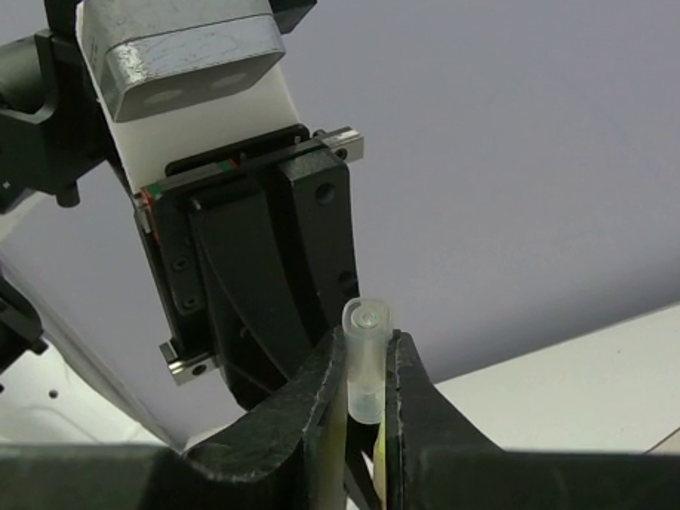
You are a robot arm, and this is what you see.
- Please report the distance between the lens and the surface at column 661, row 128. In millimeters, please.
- roughly 583 mm
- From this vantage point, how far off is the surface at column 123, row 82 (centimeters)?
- roughly 14.0 cm
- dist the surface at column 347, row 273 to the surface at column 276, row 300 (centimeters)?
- roughly 2.6 cm
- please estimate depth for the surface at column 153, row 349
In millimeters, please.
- roughly 789 mm
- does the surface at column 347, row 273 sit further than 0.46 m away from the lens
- nope
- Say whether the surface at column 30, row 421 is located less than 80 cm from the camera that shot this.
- yep
